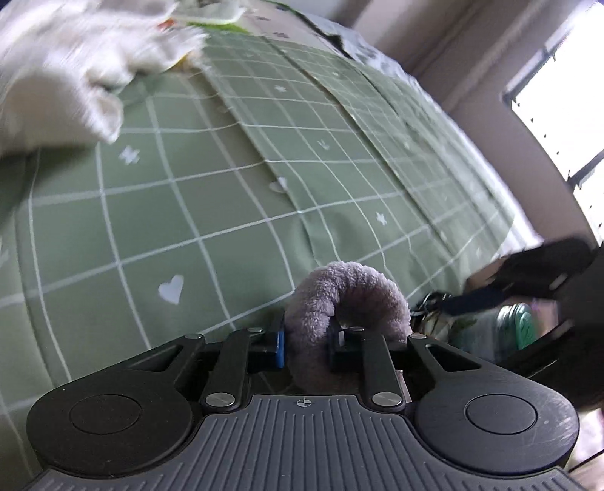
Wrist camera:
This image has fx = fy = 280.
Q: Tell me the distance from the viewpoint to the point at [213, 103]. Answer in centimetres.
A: 22.6 cm
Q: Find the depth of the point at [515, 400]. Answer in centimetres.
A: 4.9 cm
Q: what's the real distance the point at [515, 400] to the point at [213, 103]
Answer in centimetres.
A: 28.3 cm
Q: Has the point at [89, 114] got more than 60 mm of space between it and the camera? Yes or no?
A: yes
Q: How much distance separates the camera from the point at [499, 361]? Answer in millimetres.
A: 167 mm
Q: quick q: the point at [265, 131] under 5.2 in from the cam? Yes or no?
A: no
